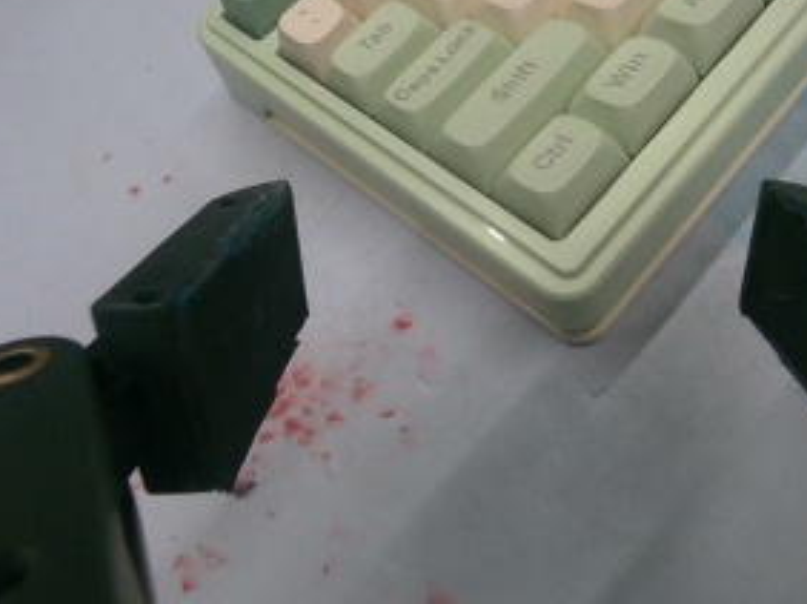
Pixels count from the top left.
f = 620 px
* **true distance the keyboard at (536, 70) to the Ctrl key at (556, 178) (m):** 0.028
* **the Ctrl key at (556, 178)_width (m):** 0.022
* **range to the keyboard (m):** 0.129
* **lens-to-Ctrl key at (556, 178) distance (m):** 0.116
